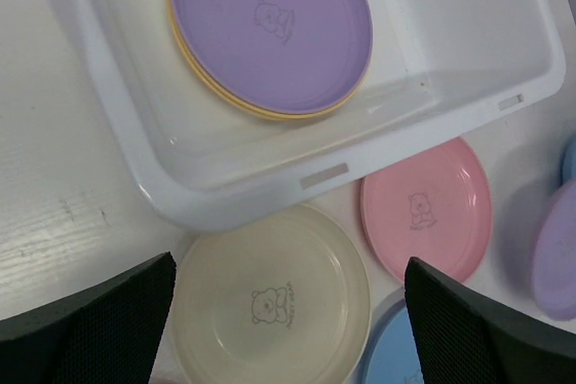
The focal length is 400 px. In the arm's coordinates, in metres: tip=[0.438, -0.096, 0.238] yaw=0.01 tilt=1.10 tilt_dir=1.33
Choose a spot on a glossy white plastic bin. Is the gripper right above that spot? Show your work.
Glossy white plastic bin: pixel (467, 50)
Going straight down, the gripper lands at: (184, 269)
Error right in the picture ≈ 0.287 m
Error up in the picture ≈ 0.251 m
Picture right, in the arm's axes = (cos(yaw), sin(yaw)) = (cos(0.01), sin(0.01)) = (1.000, 0.010)
Picture up, in the arm's axes = (-sin(yaw), cos(yaw)) = (-0.010, 1.000)
Move = error right × picture right + error up × picture up = 0.287 × (1.000, 0.010) + 0.251 × (-0.010, 1.000) = (0.284, 0.254) m
Target = tip + move = (0.438, -0.096) + (0.284, 0.254) = (0.722, 0.158) m
Length of the move = √(0.284² + 0.254²) = 0.381 m
Lined up (within 0.02 m)? 0.381 ≥ 0.02, so no
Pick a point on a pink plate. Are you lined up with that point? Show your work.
Pink plate: pixel (426, 204)
Going straight down, the gripper lands at: (184, 269)
Error right in the picture ≈ 0.277 m
Error up in the picture ≈ 0.083 m
Picture right, in the arm's axes = (cos(yaw), sin(yaw)) = (cos(0.01), sin(0.01)) = (1.000, 0.010)
Picture up, in the arm's axes = (-sin(yaw), cos(yaw)) = (-0.010, 1.000)
Move = error right × picture right + error up × picture up = 0.277 × (1.000, 0.010) + 0.083 × (-0.010, 1.000) = (0.276, 0.086) m
Target = tip + move = (0.438, -0.096) + (0.276, 0.086) = (0.714, -0.010) m
Length of the move = √(0.276² + 0.086²) = 0.289 m
Lined up (within 0.02 m)? 0.289 ≥ 0.02, so no
